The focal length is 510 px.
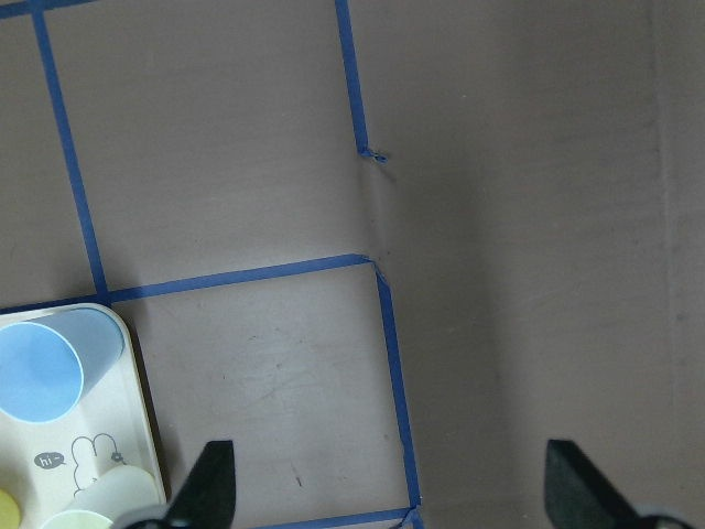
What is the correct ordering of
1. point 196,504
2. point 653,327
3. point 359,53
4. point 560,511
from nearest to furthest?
point 196,504 → point 560,511 → point 359,53 → point 653,327

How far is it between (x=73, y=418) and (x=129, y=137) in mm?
257

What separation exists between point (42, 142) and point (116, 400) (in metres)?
0.230

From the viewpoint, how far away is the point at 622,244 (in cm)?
42.6

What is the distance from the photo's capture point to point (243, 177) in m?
0.423

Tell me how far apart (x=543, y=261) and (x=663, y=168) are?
0.398 feet

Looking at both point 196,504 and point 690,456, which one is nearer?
point 196,504

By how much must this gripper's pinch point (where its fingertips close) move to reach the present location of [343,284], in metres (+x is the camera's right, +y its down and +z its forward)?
(-0.023, -0.042, 0.275)

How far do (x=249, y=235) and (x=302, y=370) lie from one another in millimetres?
127

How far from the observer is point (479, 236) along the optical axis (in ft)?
1.401

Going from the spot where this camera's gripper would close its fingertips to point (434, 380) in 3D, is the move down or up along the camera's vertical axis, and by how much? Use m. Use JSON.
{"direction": "down", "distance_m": 0.043}

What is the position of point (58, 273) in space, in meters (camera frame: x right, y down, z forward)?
(-0.256, 0.006, 0.441)

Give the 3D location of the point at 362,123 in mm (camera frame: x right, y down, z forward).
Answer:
(6, -116, 414)

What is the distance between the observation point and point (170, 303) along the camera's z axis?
0.442 m

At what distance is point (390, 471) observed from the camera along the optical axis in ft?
1.516

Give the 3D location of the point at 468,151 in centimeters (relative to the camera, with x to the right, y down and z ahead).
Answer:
(9.2, -9.4, 41.6)

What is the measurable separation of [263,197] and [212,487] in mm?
325

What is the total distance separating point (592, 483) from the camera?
0.120 meters

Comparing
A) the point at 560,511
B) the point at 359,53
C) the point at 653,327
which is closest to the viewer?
the point at 560,511

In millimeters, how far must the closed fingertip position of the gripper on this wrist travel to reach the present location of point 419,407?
302

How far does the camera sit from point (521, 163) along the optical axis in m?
0.417

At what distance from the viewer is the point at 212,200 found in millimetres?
427

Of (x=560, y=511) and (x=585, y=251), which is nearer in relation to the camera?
(x=560, y=511)

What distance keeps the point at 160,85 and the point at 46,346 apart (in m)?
0.238

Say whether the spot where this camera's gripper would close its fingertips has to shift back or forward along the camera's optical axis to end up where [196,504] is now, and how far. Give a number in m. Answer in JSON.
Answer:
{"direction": "back", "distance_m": 0.049}

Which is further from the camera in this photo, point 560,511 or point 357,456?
point 357,456

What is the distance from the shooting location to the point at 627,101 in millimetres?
408
